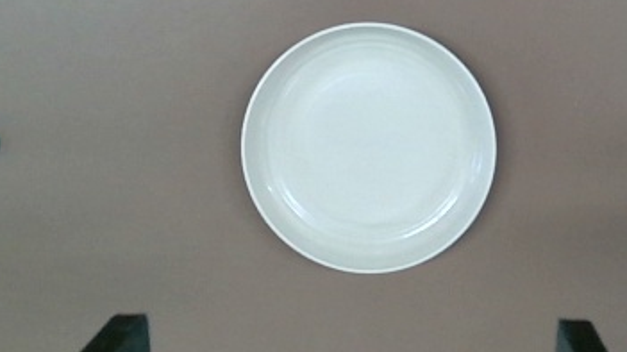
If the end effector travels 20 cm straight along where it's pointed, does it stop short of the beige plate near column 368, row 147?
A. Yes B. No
A
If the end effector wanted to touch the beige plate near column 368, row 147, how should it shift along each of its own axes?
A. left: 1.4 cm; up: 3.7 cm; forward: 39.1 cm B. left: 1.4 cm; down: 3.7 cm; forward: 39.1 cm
B
